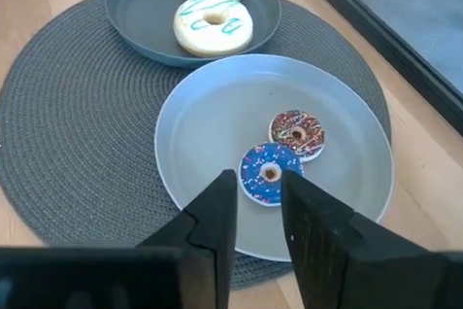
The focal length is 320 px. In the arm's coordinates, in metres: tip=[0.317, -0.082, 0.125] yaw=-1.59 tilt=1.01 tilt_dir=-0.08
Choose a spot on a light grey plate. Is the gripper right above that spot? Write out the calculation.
Light grey plate: at (344, 130)
Going straight down, the gripper lands at: (225, 282)
Error right in the image ≈ 0.109 m
Error up in the image ≈ 0.130 m
Image right, in the arm's axes = (cos(yaw), sin(yaw)) = (cos(-1.59), sin(-1.59)) = (-0.019, -1.000)
Image up, in the arm's axes = (-sin(yaw), cos(yaw)) = (1.000, -0.019)
Move = error right × image right + error up × image up = 0.109 × (-0.019, -1.000) + 0.130 × (1.000, -0.019) = (0.128, -0.111) m
New position = tip + move = (0.317, -0.082) + (0.128, -0.111) = (0.445, -0.193) m
Length of the move = √(0.128² + (-0.111)²) = 0.169 m
Lined up (within 0.02 m)? 0.169 ≥ 0.02, so no
